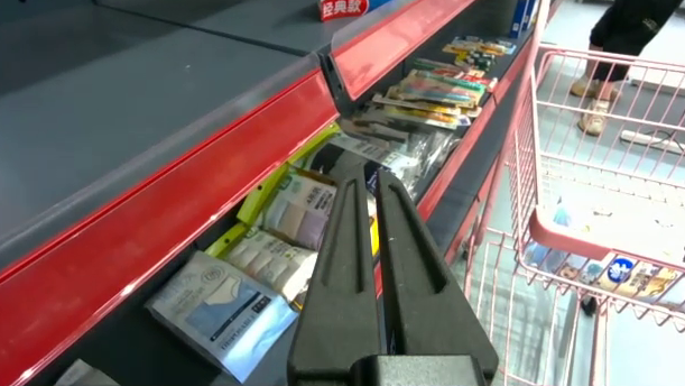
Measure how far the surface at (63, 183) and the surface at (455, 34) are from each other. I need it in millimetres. The straight-line distance between the surface at (63, 183) and the surface at (455, 34) is 1366 mm.
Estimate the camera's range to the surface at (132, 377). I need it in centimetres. From the lens, the surface at (132, 377) is about 49.2 cm away.
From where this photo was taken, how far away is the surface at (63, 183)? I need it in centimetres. From the lens, the surface at (63, 183) is about 16.9 cm away.
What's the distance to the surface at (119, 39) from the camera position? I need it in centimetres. Looking through the camera, the surface at (119, 39) is about 30.9 cm away.
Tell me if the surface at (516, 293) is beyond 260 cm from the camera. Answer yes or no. No.
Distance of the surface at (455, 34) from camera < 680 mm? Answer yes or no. No.
